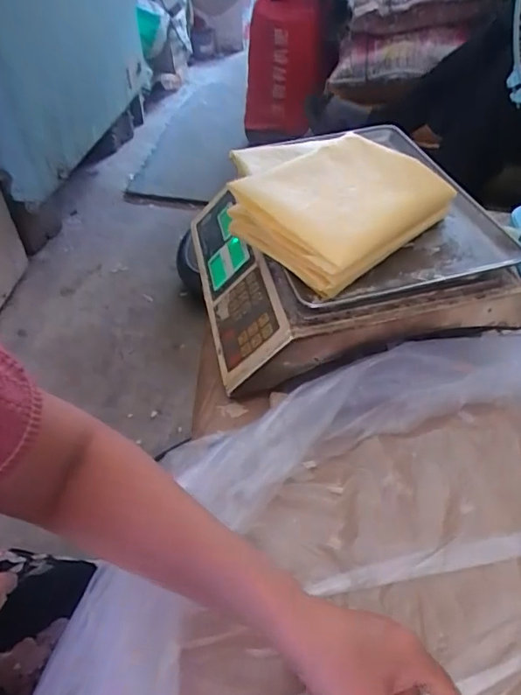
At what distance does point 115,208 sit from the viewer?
166.9 cm

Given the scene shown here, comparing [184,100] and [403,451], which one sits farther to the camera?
[184,100]

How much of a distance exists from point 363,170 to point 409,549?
396 millimetres

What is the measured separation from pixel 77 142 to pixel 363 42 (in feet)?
2.632

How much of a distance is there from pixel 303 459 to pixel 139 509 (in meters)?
0.188

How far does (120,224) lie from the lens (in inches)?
63.26

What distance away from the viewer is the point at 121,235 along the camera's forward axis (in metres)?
1.576

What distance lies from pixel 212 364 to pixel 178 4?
2.178 meters

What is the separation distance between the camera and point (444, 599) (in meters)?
0.416

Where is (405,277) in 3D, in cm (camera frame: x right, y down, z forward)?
(14.5, -7.1, 51.2)

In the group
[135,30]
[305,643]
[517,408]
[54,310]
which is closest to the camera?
[305,643]

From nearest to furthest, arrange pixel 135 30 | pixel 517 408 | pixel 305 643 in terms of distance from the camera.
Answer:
pixel 305 643 → pixel 517 408 → pixel 135 30

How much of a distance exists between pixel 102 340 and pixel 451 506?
0.976 m

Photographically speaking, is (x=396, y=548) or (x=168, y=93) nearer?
(x=396, y=548)

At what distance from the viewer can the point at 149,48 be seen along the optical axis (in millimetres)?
1957

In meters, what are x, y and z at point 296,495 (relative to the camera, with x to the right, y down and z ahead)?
(0.033, 0.137, 0.471)

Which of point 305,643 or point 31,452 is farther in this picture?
point 31,452

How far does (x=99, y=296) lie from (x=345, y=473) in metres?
1.036

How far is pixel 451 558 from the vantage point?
0.439m

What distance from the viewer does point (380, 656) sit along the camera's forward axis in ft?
1.039

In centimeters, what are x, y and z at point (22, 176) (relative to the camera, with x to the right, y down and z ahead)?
(-57.6, -41.3, 123.4)

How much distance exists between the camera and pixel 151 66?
6.741 feet

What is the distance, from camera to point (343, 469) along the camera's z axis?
19.31 inches
